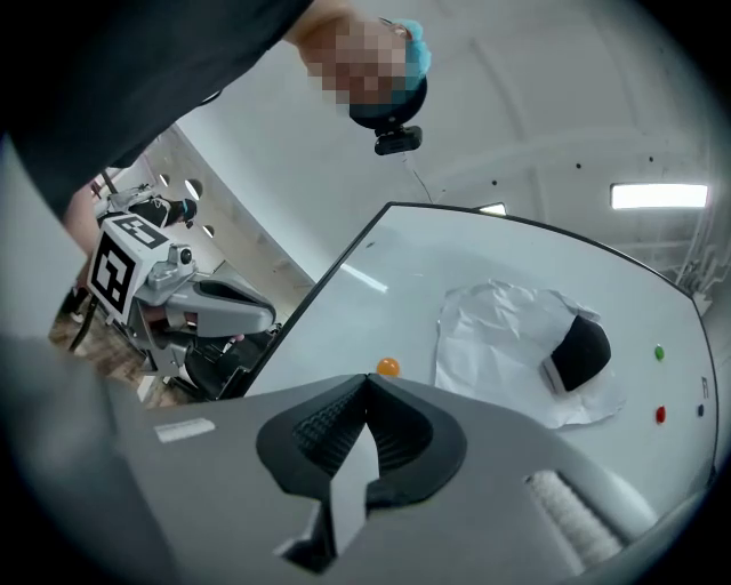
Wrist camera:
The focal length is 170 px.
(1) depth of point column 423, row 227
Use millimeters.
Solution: 394
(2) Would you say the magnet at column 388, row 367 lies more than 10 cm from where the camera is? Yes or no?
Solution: yes
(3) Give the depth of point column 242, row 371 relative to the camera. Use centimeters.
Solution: 24.8
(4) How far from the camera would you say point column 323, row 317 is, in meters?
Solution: 0.298
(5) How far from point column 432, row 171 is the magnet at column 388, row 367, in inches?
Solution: 99.9
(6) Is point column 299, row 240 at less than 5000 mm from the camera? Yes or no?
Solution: yes
